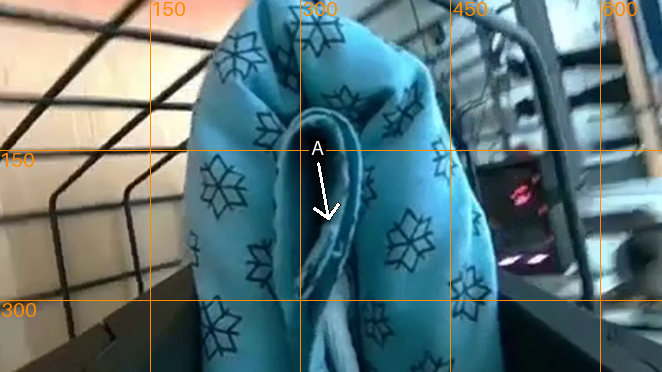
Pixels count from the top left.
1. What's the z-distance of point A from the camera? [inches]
roughly 3.2 in
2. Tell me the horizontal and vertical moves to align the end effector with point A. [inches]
0.1 in to the left, 0.9 in up
